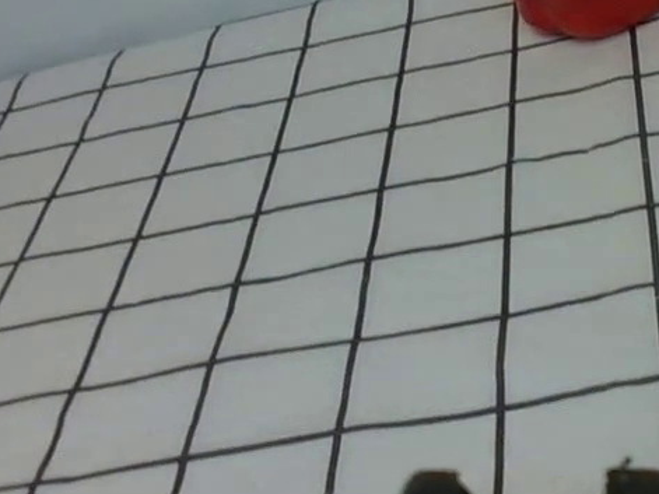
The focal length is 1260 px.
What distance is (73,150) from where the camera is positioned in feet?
1.761

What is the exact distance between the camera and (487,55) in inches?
19.22

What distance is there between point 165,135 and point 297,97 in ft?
0.183

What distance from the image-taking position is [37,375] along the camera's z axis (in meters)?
0.425

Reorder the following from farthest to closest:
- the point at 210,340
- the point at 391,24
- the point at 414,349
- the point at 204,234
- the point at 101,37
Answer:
the point at 101,37 > the point at 391,24 > the point at 204,234 > the point at 210,340 > the point at 414,349

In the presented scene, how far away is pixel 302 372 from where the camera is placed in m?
0.380

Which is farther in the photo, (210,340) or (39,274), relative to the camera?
(39,274)

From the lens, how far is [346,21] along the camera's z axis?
21.53 inches

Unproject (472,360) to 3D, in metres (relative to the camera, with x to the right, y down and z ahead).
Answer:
(0.040, 0.032, 0.358)

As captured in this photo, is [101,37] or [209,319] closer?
[209,319]

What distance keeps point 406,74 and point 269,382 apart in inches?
6.45

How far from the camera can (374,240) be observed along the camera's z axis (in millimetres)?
420

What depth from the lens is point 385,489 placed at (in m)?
0.332

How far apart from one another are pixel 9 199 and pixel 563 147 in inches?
8.86

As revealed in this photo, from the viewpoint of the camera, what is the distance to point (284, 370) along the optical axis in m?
0.384

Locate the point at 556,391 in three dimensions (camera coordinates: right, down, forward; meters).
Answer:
(0.061, 0.039, 0.337)

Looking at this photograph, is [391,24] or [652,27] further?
[391,24]

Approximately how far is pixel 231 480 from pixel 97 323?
10.2 centimetres

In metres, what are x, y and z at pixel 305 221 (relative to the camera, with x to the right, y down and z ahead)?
(-0.008, -0.009, 0.442)

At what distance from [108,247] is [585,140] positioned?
17.6 cm

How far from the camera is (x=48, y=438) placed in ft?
1.302

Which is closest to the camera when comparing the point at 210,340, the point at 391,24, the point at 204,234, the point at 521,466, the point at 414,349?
the point at 521,466

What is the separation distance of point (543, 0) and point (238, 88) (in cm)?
13.9
